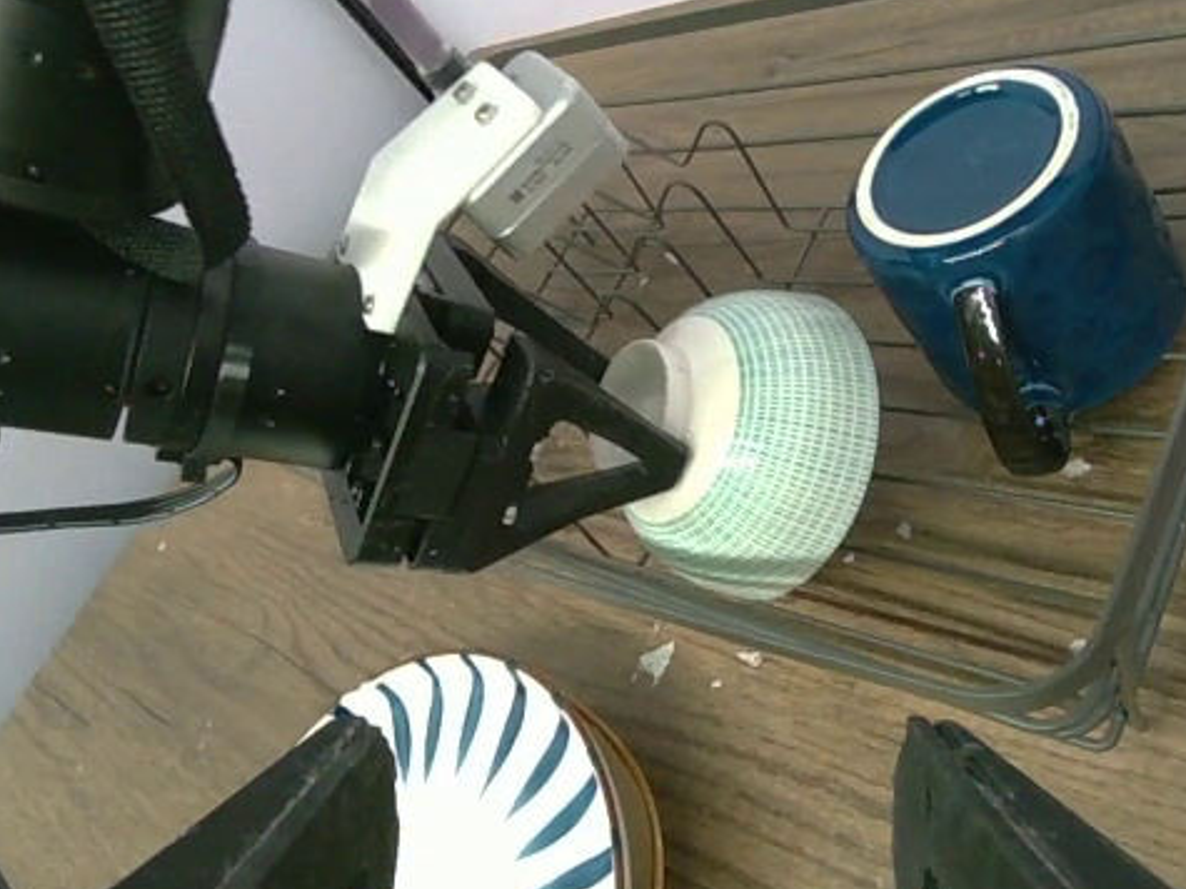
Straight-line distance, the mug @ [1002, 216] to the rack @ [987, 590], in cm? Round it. 13 cm.
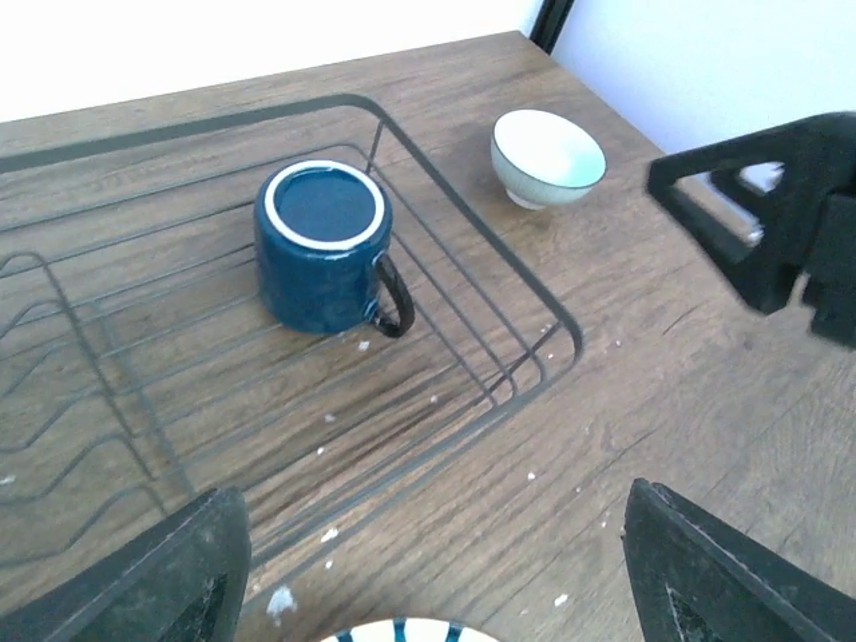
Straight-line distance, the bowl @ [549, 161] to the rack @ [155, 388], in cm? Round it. 41 cm.
